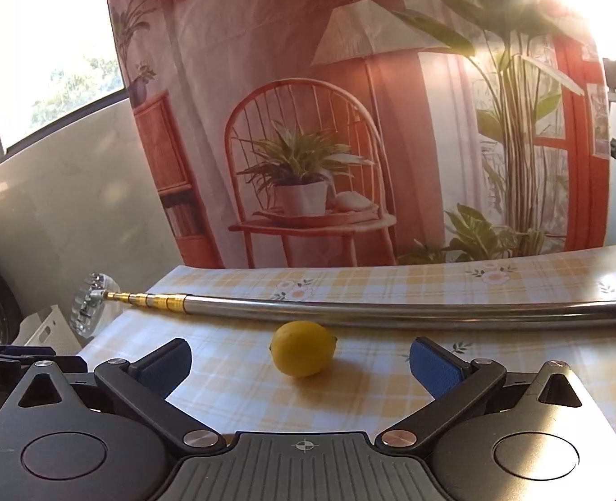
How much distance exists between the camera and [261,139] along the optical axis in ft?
2.559

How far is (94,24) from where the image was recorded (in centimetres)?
100.6

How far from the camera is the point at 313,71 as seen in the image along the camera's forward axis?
0.648 meters

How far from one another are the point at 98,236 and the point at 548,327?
1418 mm

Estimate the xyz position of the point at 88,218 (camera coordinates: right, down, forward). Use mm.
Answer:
(-874, -135, 1138)

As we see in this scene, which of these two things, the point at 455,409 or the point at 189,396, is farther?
the point at 189,396

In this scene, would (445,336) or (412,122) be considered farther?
(412,122)

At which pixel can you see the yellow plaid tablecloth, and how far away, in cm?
(534,348), 26.1 cm

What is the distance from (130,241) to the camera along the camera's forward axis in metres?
1.223

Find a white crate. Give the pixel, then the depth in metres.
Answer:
(44, 327), 0.922 metres

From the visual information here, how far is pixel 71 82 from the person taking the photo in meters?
1.073

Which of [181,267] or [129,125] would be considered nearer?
[181,267]

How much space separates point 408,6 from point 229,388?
695 mm

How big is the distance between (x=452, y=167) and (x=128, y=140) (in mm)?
1110

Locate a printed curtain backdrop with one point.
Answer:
(339, 126)

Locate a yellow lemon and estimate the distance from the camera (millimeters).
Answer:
(303,348), 296 millimeters

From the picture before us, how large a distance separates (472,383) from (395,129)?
65.1 cm

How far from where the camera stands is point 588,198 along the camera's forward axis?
1.645 ft

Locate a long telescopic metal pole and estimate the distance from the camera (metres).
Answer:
[407, 309], 0.334 metres

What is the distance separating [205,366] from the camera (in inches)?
14.27

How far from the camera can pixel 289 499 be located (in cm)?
4.2

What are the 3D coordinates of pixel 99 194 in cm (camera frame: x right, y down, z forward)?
(-81.4, -22.6, 113.0)

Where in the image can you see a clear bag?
(89, 309)
